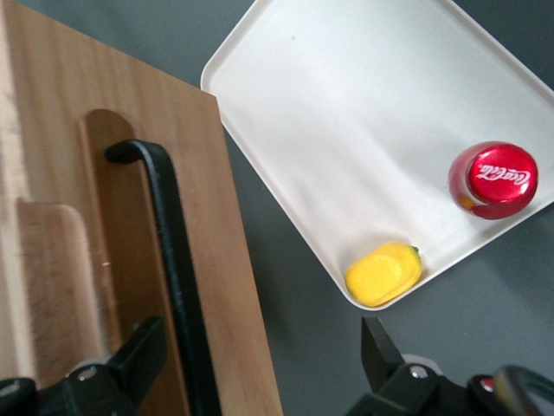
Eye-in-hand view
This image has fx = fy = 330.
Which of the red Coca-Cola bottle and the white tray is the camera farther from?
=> the white tray
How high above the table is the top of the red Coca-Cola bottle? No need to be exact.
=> 0.10 m
